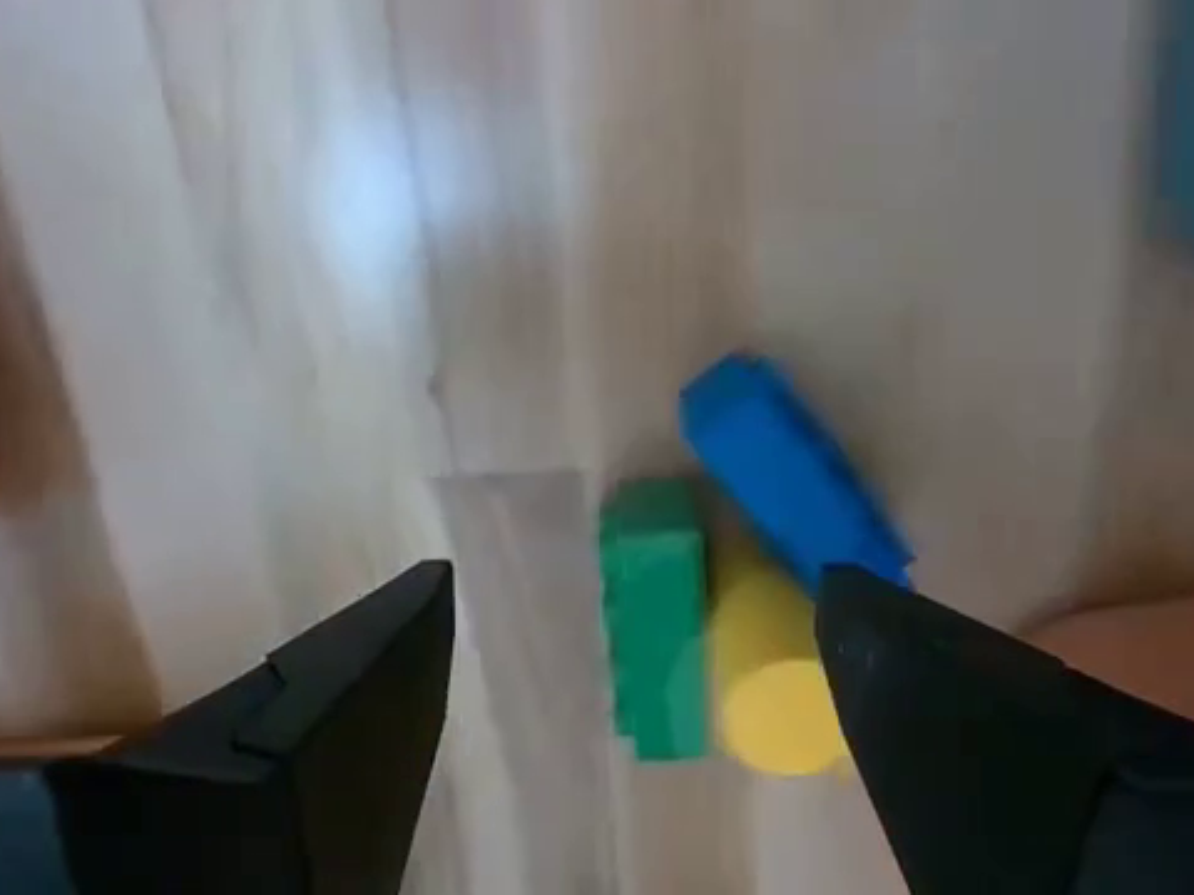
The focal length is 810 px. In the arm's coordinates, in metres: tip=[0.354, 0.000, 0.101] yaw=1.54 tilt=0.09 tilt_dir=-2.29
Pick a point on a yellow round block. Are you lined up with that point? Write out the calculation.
Yellow round block: at (782, 702)
Where the gripper would land: (637, 421)
Gap right in the picture: about 0.029 m
Gap up in the picture: about -0.045 m
Picture right, in the arm's axes = (cos(yaw), sin(yaw)) = (cos(1.54), sin(1.54)) = (0.031, 1.000)
Picture up, in the arm's axes = (-sin(yaw), cos(yaw)) = (-1.000, 0.031)
Move = gap right * picture right + gap up * picture up = 0.029 * (0.031, 1.000) + (-0.045) * (-1.000, 0.031) = (0.046, 0.028) m
Target = tip + move = (0.354, 0.000) + (0.046, 0.028) = (0.400, 0.028) m
Distance to move = sqrt(0.046^2 + 0.028^2) = 0.054 m
Lined up (within 0.02 m)? 0.054 >= 0.02, so no
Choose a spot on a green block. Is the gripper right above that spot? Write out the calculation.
Green block: at (652, 652)
Where the gripper would land: (637, 421)
Gap right in the picture: about 0.004 m
Gap up in the picture: about -0.050 m
Picture right, in the arm's axes = (cos(yaw), sin(yaw)) = (cos(1.54), sin(1.54)) = (0.031, 1.000)
Picture up, in the arm's axes = (-sin(yaw), cos(yaw)) = (-1.000, 0.031)
Move = gap right * picture right + gap up * picture up = 0.004 * (0.031, 1.000) + (-0.050) * (-1.000, 0.031) = (0.050, 0.002) m
Target = tip + move = (0.354, 0.000) + (0.050, 0.002) = (0.404, 0.002) m
Distance to move = sqrt(0.050^2 + 0.002^2) = 0.050 m
Lined up (within 0.02 m)? 0.050 >= 0.02, so no
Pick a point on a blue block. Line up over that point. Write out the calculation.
Blue block: at (794, 473)
Where the gripper would land: (637, 421)
Gap right in the picture: about 0.032 m
Gap up in the picture: about -0.003 m
Picture right, in the arm's axes = (cos(yaw), sin(yaw)) = (cos(1.54), sin(1.54)) = (0.031, 1.000)
Picture up, in the arm's axes = (-sin(yaw), cos(yaw)) = (-1.000, 0.031)
Move = gap right * picture right + gap up * picture up = 0.032 * (0.031, 1.000) + (-0.003) * (-1.000, 0.031) = (0.004, 0.032) m
Target = tip + move = (0.354, 0.000) + (0.004, 0.032) = (0.358, 0.032) m
Distance to move = sqrt(0.004^2 + 0.032^2) = 0.032 m
Lined up before the move (within 0.02 m)? 0.032 >= 0.02, so no
